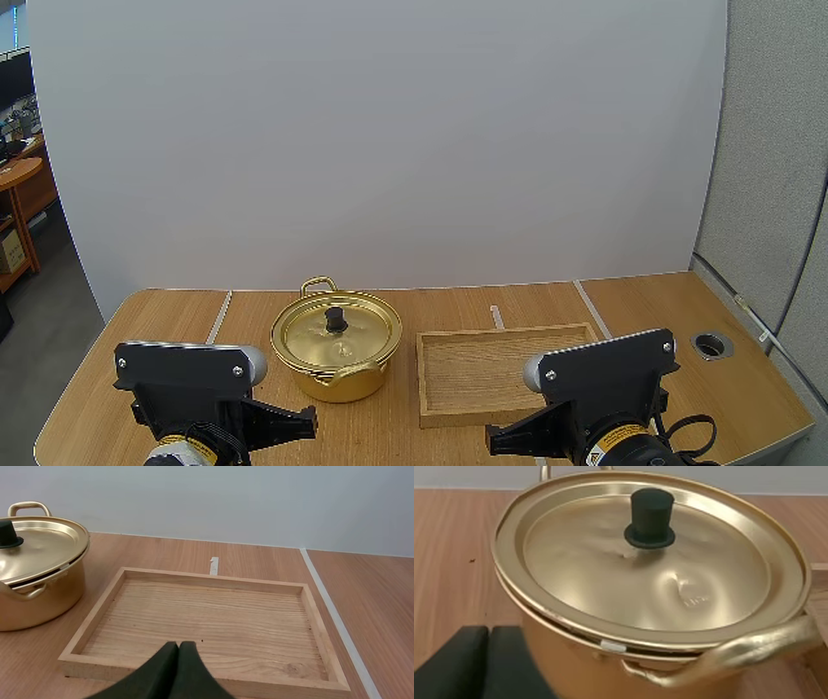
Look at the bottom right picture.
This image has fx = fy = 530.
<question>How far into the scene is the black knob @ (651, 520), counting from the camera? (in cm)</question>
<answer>about 27.2 cm</answer>
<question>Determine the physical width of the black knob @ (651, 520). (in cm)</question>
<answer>about 2.0 cm</answer>
